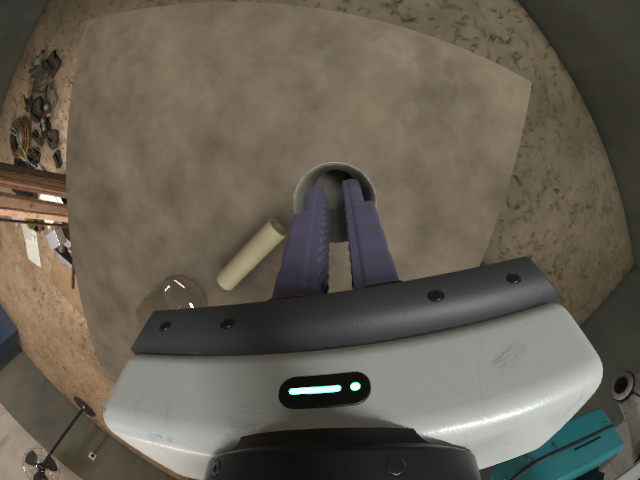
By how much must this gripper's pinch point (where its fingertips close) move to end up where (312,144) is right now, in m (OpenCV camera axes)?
(-0.020, -0.083, 0.123)

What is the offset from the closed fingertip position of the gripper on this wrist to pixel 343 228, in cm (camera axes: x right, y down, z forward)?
(0.6, 2.2, 0.3)

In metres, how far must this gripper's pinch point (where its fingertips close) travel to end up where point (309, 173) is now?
0.033

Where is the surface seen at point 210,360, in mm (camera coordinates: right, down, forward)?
(-28, 31, 65)

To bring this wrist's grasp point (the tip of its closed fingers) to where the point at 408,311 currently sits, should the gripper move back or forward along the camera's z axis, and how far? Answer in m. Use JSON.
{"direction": "back", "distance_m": 0.138}

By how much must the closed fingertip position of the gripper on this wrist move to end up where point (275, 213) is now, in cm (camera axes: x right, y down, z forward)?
(-6.8, -0.3, 15.5)

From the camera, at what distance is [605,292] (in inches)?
47.77

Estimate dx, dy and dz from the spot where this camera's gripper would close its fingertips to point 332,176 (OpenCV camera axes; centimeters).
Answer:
(-0.1, -2.1, 2.5)

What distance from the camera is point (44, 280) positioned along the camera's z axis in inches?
57.71

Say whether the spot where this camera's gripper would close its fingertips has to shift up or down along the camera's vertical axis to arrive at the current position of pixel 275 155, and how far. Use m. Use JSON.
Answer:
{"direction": "up", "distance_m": 0.072}

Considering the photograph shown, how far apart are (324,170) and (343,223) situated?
0.043 m

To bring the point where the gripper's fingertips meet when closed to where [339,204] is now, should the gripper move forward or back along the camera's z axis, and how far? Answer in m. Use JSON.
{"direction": "forward", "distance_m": 0.033}

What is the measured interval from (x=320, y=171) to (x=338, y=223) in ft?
0.137

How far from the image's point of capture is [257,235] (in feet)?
1.144

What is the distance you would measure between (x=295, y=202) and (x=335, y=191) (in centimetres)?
5.7

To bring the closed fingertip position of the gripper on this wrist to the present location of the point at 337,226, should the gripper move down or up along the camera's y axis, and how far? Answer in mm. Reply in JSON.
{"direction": "down", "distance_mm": 21}

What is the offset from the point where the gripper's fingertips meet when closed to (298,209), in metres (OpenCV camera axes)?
(-0.026, 0.010, -0.013)

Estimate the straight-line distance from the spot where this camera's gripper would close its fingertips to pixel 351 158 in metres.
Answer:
0.144

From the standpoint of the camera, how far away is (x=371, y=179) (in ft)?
1.110

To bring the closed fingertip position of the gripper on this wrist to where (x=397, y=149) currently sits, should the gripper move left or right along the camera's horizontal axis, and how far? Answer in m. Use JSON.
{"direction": "right", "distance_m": 0.082}
